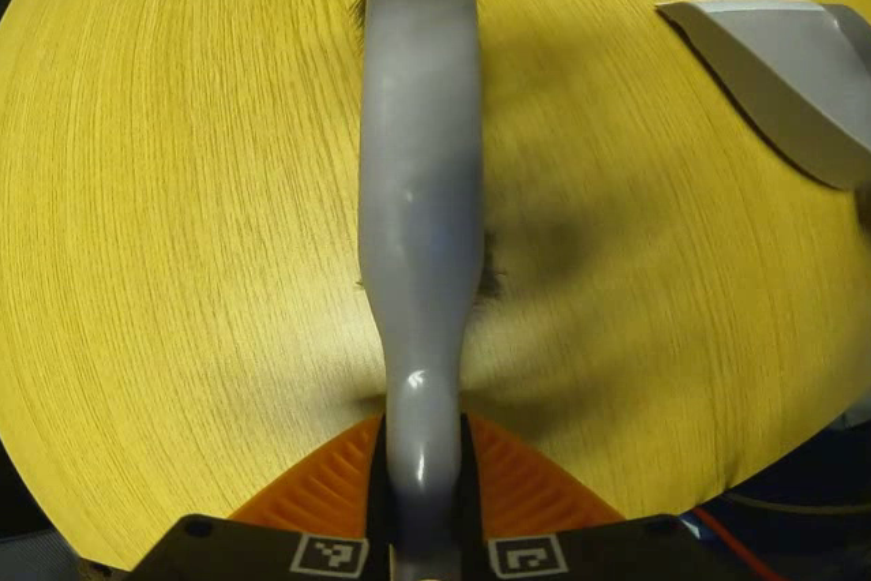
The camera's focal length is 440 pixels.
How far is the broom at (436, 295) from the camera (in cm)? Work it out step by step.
True size ≈ 2.9 cm
Opposite edges: (367, 295), (475, 295)
Size in the image = 475 - 367 = 108 px
Depth = focal length * true size / size in the image = 440 * 2.9 / 108 = 11.8 cm
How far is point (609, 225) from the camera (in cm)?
16.3
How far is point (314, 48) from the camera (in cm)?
16.9
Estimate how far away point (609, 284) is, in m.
0.160
